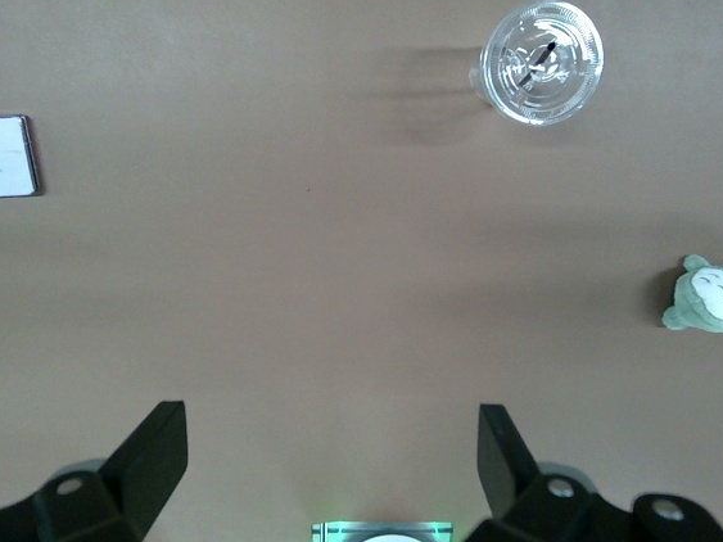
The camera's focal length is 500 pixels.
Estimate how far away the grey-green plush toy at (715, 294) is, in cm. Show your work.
Real size: about 7.5 cm
Opposite edges: (712, 330), (718, 265)
Size in pixels = sqrt((718 - 712)^2 + (330 - 265)^2) = 65 px
Distance = focal length * real size / size in pixels = 500 * 7.5 / 65 = 57.7 cm
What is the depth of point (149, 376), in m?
0.623
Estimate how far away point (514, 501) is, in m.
0.109
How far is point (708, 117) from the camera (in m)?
0.559
